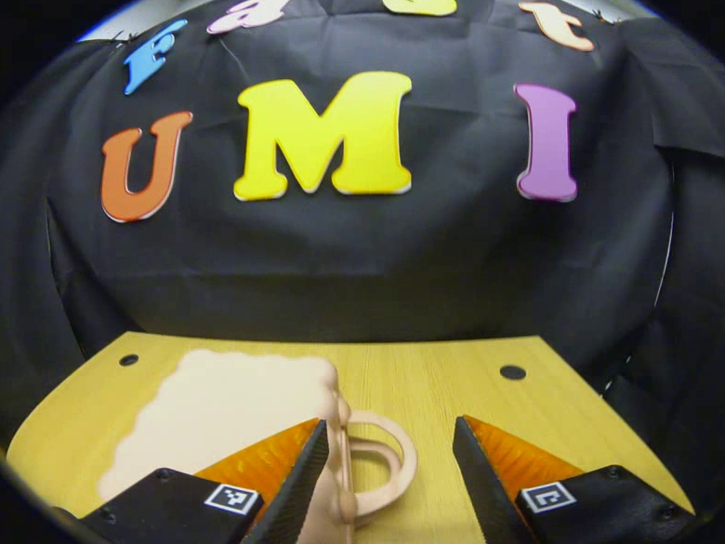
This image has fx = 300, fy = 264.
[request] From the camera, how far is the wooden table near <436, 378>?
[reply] 46.6 cm from the camera.
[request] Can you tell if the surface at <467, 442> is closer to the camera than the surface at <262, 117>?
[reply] Yes
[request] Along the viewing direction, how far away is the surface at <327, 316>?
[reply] Roughly 58.4 cm.
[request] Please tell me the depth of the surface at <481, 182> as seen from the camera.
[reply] 50.2 cm from the camera.
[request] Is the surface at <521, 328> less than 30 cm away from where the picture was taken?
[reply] No
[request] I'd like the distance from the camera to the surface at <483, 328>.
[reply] Approximately 58.0 cm.
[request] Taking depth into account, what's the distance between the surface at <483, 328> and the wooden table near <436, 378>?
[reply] Roughly 18.9 cm in a straight line.
